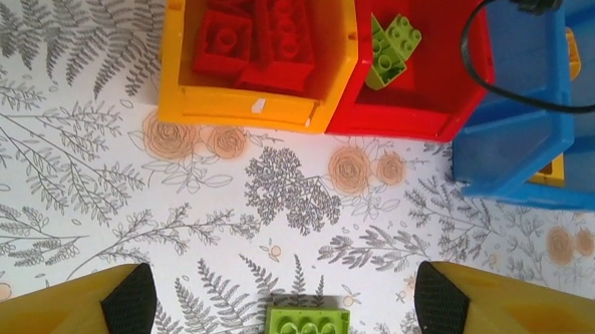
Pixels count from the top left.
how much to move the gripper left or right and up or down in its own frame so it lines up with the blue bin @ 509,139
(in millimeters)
Right 178 mm, down 61 mm.
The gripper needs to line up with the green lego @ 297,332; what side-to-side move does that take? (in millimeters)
Right 12 mm.
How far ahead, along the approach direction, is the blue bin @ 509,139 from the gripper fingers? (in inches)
~8.0 in.
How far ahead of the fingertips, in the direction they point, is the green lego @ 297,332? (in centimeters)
~11.9 cm.
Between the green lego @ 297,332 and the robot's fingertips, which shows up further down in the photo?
The green lego @ 297,332.
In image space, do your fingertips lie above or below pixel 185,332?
Above.
